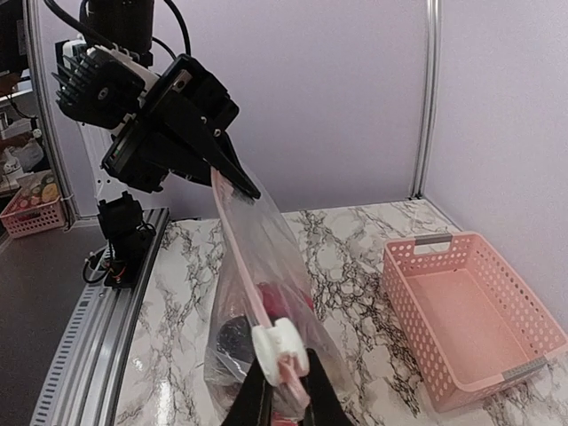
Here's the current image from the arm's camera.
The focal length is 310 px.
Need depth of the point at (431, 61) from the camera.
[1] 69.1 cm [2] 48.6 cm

1

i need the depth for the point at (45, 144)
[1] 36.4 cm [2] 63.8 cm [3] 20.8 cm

2

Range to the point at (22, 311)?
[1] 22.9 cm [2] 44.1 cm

2

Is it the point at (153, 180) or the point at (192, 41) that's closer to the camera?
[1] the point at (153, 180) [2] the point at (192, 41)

1

